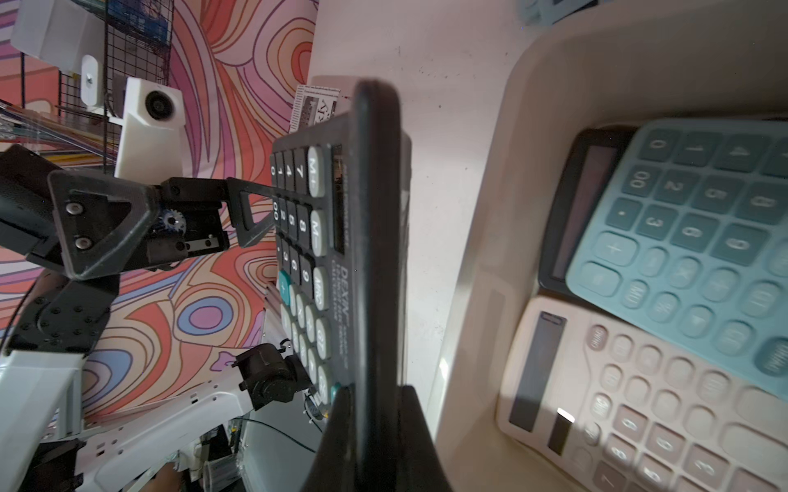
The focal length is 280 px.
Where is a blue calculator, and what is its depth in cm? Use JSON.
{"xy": [679, 262], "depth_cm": 16.2}
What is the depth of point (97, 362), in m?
0.567
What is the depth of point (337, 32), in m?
0.565
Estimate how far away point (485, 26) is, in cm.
33.1
